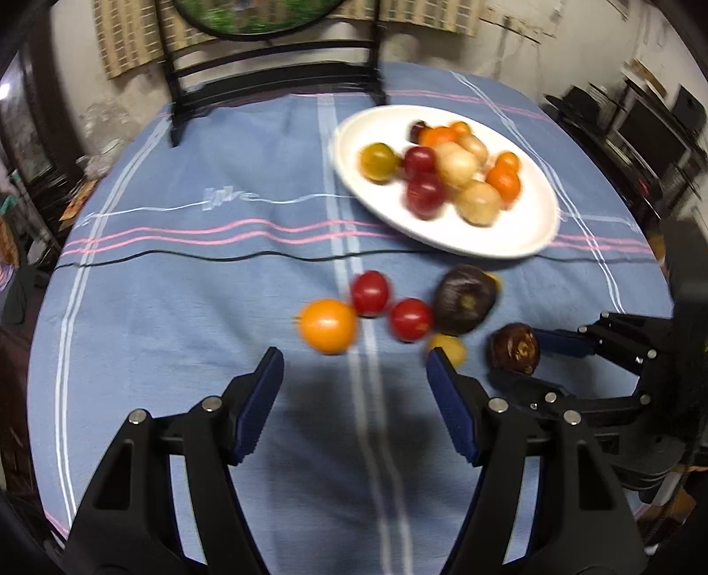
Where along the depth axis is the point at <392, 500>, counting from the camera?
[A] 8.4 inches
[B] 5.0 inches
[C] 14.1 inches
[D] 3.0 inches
[B] 5.0 inches
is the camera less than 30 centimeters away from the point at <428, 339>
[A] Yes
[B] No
[A] Yes
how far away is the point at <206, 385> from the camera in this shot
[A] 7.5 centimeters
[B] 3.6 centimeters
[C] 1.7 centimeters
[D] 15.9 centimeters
[D] 15.9 centimeters
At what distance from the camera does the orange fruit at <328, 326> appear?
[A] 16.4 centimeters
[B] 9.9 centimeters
[A] 16.4 centimeters
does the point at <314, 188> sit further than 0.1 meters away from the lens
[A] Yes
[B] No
[A] Yes
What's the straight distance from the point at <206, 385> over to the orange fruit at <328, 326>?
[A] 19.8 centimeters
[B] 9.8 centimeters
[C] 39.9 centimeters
[B] 9.8 centimeters
